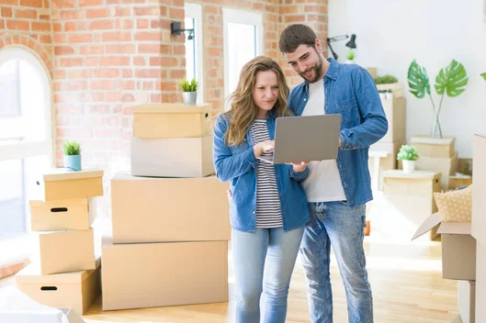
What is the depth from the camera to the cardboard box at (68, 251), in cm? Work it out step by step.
Opposite edges: (39, 254), (94, 248)
True size across the view: about 31.7 cm
Size in the image = sqrt((94 - 39)^2 + (254 - 248)^2) = 55 px
Focal length: about 680 px
Distance = focal length * true size / size in the image = 680 * 31.7 / 55 = 391.9 cm
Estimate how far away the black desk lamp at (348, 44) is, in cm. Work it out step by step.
Opposite edges: (327, 45), (356, 45)
True size across the view: about 28.3 cm
Size in the image = 356 - 327 = 29 px
Distance = focal length * true size / size in the image = 680 * 28.3 / 29 = 663.6 cm
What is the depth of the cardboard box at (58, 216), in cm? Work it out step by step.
Opposite edges: (30, 216), (95, 213)
True size across the view: about 37.4 cm
Size in the image = sqrt((95 - 30)^2 + (216 - 213)^2) = 65 px
Distance = focal length * true size / size in the image = 680 * 37.4 / 65 = 391.3 cm
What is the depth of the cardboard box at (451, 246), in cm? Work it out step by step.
Opposite edges: (432, 214), (474, 281)
True size across the view: about 30.5 cm
Size in the image = sqrt((474 - 432)^2 + (281 - 214)^2) = 79 px
Distance = focal length * true size / size in the image = 680 * 30.5 / 79 = 262.5 cm
